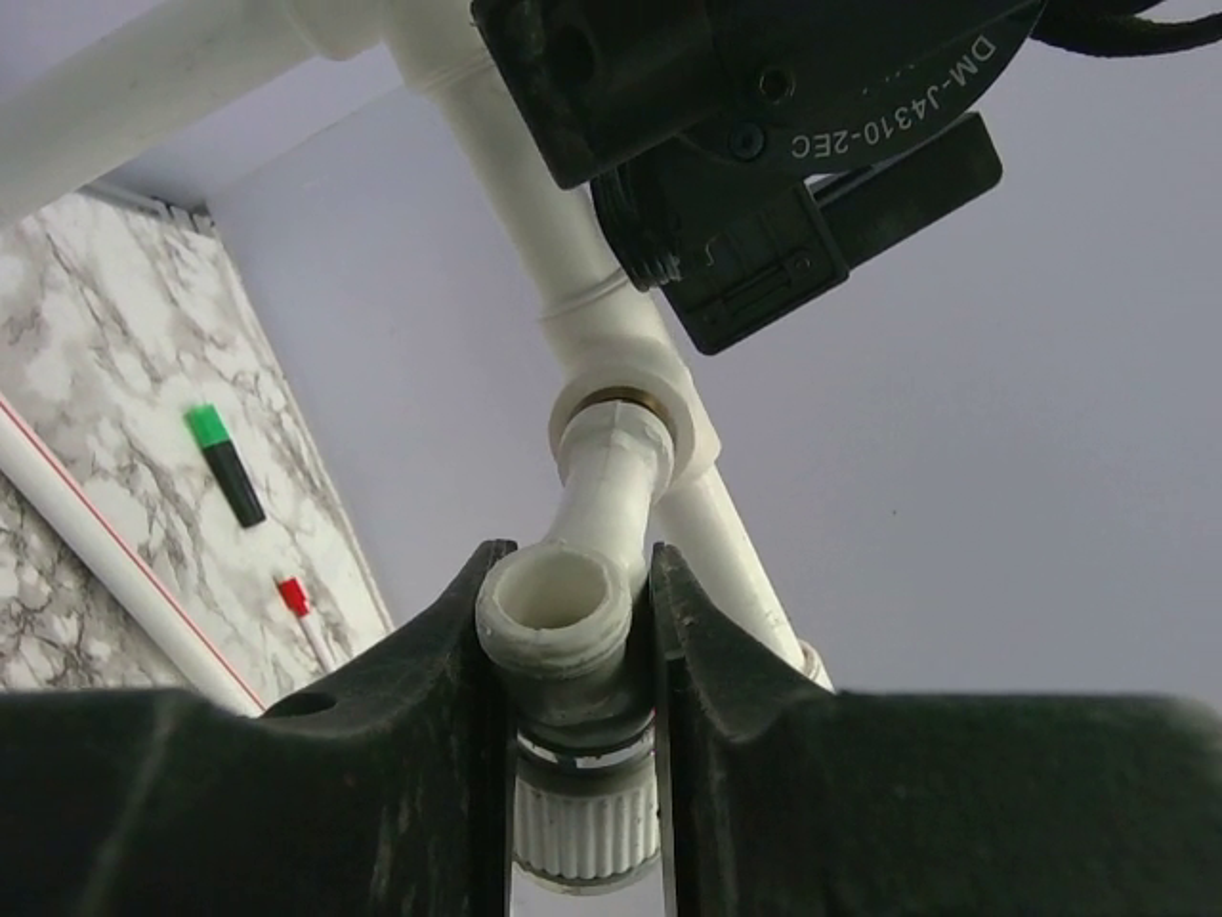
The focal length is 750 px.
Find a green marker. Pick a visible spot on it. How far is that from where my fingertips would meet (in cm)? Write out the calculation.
Where the fingertips would meet: at (587, 562), depth ≈ 14.9 cm
Green marker: at (205, 421), depth ≈ 60.2 cm
Ahead = object depth - fingertip depth = 60.2 - 14.9 = 45.3 cm
Right of the fingertips ≈ -32.8 cm
Down from the fingertips ≈ -5.4 cm
Straight-line distance = √(ahead² + right² + down²) = √(45.3² + (-32.8)² + (-5.4)²) = 56.2 cm
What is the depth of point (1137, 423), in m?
0.623
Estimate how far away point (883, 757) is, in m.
0.032
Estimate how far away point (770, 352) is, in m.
0.679
